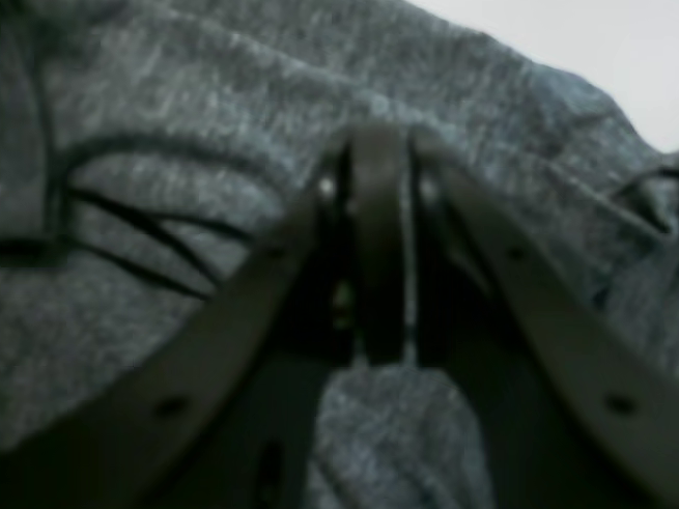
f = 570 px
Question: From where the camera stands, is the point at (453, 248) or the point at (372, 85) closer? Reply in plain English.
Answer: It looks like the point at (453, 248) is nearer.

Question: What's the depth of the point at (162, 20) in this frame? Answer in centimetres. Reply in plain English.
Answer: Roughly 18.1 centimetres from the viewpoint.

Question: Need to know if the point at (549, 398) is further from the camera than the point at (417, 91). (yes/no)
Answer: No

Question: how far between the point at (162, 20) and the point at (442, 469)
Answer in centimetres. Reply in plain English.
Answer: Straight line: 16.4 centimetres.

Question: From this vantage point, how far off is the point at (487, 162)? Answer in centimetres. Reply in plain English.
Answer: Approximately 17.6 centimetres.

